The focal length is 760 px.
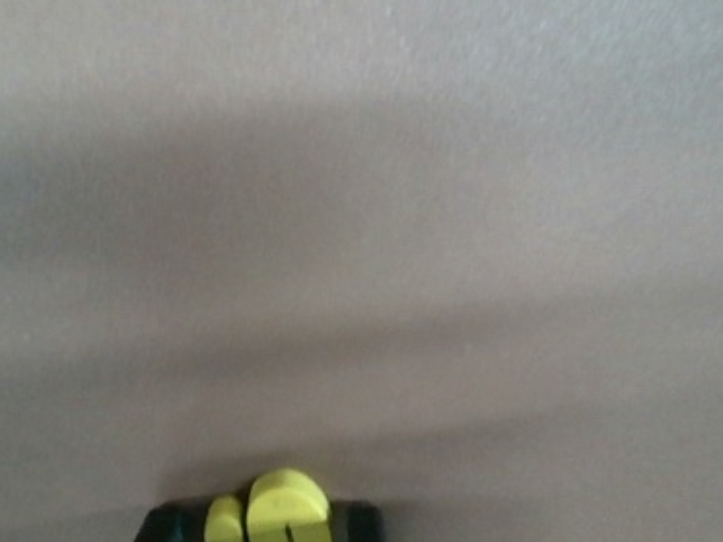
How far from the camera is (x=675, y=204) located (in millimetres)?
146

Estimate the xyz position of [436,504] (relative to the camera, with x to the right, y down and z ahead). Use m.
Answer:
(0.015, 0.048, 0.156)

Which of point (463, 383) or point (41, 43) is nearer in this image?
point (41, 43)

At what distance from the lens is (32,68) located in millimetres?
130

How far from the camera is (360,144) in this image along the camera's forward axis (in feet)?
0.454

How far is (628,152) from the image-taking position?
0.470ft

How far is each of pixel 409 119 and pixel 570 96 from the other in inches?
1.17

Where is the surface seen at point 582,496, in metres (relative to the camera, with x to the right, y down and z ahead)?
(0.045, 0.047, 0.159)

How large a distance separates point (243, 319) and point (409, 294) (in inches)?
1.26

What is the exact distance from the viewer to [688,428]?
15.7 cm

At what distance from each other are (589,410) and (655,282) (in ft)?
0.094

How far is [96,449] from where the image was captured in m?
0.148

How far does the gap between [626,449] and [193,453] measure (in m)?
0.088

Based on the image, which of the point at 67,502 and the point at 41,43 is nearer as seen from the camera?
the point at 41,43

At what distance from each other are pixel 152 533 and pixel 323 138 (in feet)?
0.273

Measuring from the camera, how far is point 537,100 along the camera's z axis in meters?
0.139

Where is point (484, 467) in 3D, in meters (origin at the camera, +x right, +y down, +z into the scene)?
(0.025, 0.040, 0.155)

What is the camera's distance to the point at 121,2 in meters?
0.129

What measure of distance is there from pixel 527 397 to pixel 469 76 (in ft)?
0.209

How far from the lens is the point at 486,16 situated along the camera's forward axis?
13.5 centimetres

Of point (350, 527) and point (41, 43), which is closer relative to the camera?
point (41, 43)
